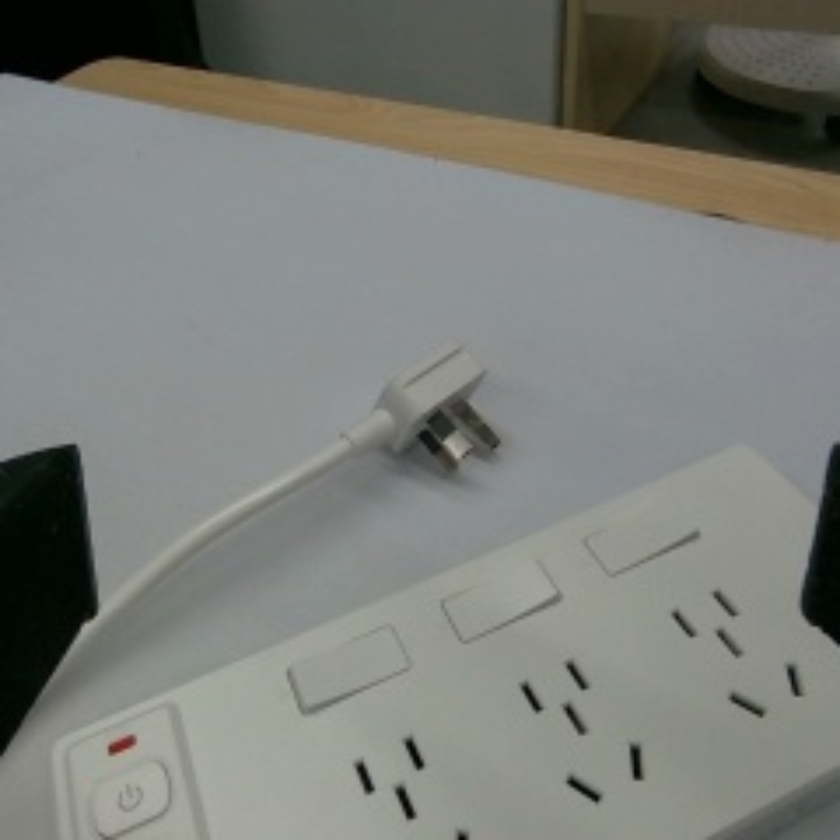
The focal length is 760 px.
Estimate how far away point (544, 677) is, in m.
0.186
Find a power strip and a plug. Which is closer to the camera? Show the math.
Power strip: at (596, 691), depth ~ 18.2 cm
Plug: at (425, 393), depth ~ 24.9 cm
Comparison: 18.2 < 24.9
Closer: power strip
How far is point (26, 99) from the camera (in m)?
0.564
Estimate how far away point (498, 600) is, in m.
0.202
